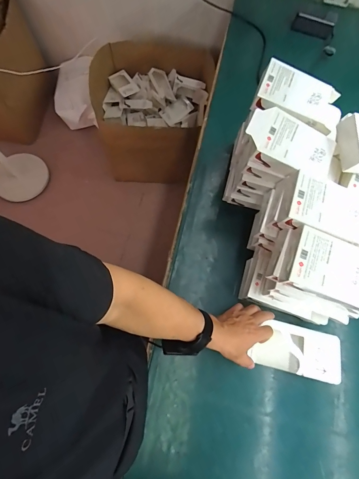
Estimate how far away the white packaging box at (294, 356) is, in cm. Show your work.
Endpoints: (248, 349), (341, 373)
Actual size ≈ 20.0 cm
Size in pixels = √((341 - 248)² + (373 - 349)²) = 96 px
Focal length ≈ 270 px
Distance from the camera = focal length · actual size / size in pixels = 270 · 20.0 / 96 = 56.2 cm
